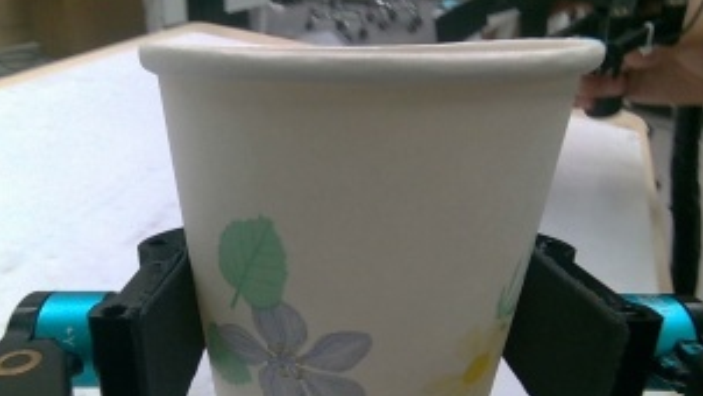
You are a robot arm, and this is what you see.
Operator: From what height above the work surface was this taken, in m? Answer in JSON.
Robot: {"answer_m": 0.165}
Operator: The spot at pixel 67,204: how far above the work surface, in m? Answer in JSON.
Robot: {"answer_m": 0.000}
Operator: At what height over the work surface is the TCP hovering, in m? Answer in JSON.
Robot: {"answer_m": 0.091}
